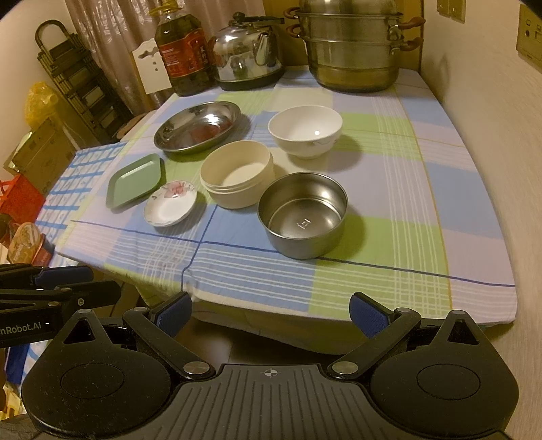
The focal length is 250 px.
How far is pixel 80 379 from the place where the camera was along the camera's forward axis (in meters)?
0.041

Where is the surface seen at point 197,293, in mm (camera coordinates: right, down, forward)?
(-96, 79, 318)

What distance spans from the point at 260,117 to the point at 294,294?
0.437 meters

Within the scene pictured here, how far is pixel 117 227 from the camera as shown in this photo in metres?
0.424

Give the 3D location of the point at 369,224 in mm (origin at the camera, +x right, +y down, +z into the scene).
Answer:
(137, -12, 330)

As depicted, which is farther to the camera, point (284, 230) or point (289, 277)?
point (284, 230)

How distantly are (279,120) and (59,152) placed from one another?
5.676 feet

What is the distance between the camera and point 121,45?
4.559ft

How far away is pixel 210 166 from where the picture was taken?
1.342ft

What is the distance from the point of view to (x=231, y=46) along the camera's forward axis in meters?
0.575

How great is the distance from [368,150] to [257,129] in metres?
0.242

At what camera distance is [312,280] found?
0.984ft

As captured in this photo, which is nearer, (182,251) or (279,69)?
(182,251)

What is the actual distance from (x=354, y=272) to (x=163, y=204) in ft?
1.114

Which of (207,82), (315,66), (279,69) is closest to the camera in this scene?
(315,66)

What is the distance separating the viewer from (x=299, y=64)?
0.733m

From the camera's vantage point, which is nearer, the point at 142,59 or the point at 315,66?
the point at 315,66

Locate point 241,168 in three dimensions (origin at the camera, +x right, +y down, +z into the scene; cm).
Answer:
(-5.3, -11.9, 44.5)

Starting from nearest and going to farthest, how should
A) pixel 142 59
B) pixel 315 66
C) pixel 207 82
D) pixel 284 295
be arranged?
pixel 284 295
pixel 315 66
pixel 207 82
pixel 142 59

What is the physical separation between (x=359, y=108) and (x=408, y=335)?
1.865 feet

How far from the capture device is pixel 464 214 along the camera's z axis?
0.305m

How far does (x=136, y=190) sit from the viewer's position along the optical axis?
1.560 ft

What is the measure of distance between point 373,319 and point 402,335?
0.035 meters
